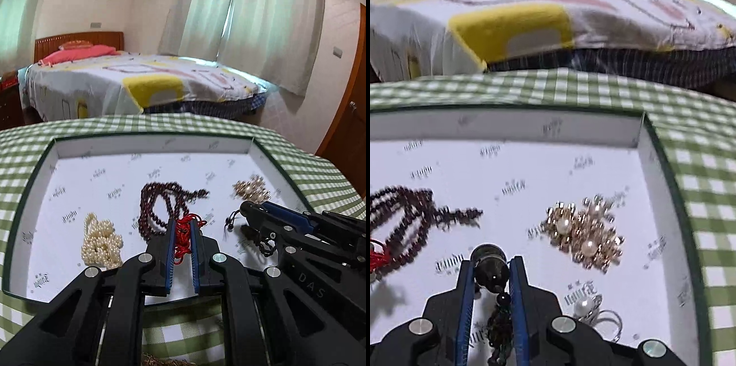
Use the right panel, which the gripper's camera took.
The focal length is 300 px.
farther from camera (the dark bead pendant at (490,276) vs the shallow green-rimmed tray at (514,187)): the shallow green-rimmed tray
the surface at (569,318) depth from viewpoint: 8.1 cm
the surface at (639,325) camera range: 14.0 cm
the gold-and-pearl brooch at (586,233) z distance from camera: 16.9 cm
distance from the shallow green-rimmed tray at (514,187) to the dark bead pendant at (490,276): 9.6 cm
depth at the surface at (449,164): 22.5 cm
